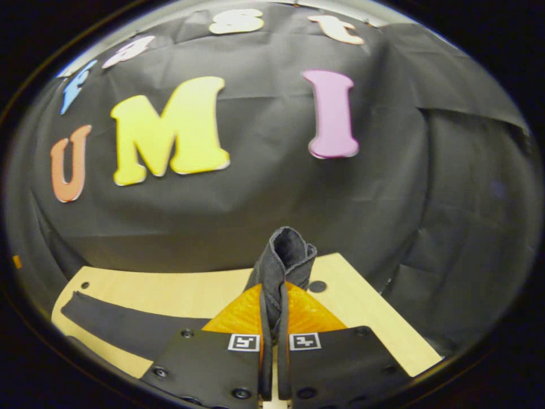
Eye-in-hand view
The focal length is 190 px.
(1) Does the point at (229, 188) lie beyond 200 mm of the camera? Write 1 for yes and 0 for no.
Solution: 1
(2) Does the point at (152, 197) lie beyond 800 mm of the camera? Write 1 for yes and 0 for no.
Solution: 0
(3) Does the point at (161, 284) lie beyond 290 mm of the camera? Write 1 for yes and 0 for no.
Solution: 1
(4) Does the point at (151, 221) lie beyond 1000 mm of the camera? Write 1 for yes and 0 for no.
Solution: 0
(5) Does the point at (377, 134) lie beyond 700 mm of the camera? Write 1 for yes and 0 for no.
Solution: 0
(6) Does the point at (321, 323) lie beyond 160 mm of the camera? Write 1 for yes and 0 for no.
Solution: 0
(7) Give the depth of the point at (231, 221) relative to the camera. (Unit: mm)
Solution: Roughly 479 mm from the viewpoint.
